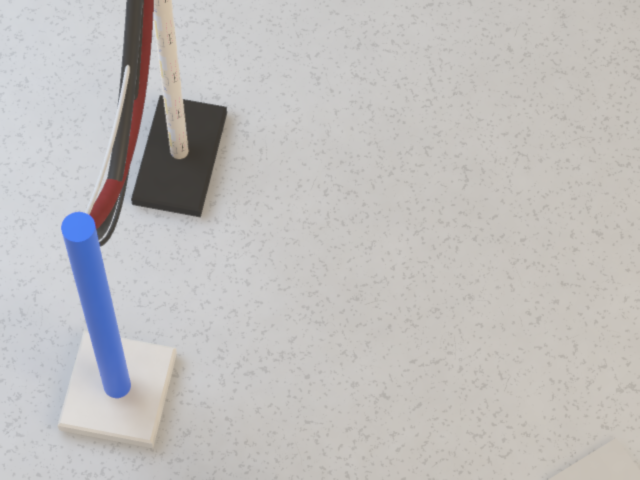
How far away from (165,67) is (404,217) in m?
0.258

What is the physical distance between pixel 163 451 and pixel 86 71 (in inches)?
14.30

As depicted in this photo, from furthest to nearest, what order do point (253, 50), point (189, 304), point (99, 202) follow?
point (253, 50) > point (189, 304) > point (99, 202)

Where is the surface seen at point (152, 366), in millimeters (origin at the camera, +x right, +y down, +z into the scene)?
(-135, 102, 1398)

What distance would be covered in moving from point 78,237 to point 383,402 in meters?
0.368

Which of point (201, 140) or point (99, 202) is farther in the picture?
point (201, 140)

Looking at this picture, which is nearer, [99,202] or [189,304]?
[99,202]

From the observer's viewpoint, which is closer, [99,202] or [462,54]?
[99,202]

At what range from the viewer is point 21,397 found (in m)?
1.400

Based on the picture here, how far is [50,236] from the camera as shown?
1.465 meters

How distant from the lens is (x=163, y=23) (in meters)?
1.294

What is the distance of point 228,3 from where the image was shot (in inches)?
61.84

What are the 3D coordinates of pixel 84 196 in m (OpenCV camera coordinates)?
(-0.201, -0.037, 1.482)

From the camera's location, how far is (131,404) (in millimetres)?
1383

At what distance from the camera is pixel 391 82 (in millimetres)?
1536

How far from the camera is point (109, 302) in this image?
123.4 centimetres

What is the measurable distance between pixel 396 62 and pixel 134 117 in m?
0.366

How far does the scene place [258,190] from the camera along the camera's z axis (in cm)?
148.7

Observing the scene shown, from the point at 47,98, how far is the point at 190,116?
0.429 ft

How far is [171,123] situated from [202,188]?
0.070m

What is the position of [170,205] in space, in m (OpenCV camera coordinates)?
(-0.126, -0.029, 1.464)

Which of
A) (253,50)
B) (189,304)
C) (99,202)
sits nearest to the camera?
(99,202)

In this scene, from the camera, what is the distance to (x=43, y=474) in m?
1.372
